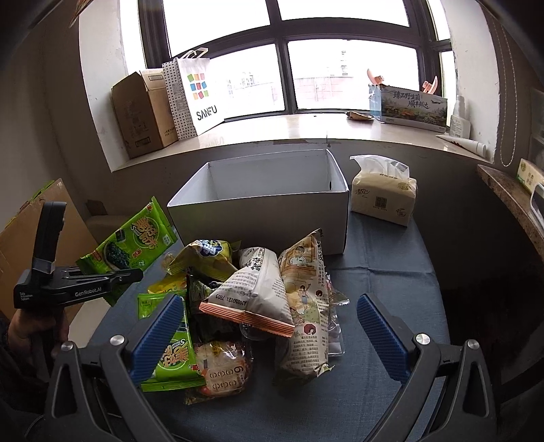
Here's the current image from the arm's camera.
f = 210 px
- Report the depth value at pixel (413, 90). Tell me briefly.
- Looking through the camera, pixel (413, 90) is about 0.49 m away.
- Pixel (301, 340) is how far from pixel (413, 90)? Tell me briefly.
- Pixel (413, 90) and pixel (301, 340) sit about 0.88 m from each other.
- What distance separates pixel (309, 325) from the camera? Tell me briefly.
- From where the picture was taken, pixel (309, 325) is about 0.19 m away.
